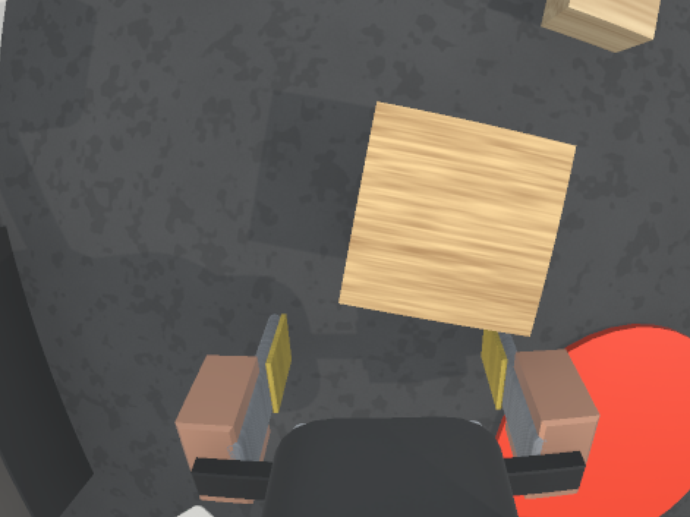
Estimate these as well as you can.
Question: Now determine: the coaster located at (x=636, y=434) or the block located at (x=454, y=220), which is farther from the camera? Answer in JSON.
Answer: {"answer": "coaster"}

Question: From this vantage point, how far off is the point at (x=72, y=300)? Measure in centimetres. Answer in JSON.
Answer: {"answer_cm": 18.2}

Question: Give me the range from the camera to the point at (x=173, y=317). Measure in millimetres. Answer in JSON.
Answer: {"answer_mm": 180}

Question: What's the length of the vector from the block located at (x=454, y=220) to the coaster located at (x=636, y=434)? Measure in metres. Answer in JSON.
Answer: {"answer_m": 0.127}

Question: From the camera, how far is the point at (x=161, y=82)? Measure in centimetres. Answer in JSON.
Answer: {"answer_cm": 16.3}

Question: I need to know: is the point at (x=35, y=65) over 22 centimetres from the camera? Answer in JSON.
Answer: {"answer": false}

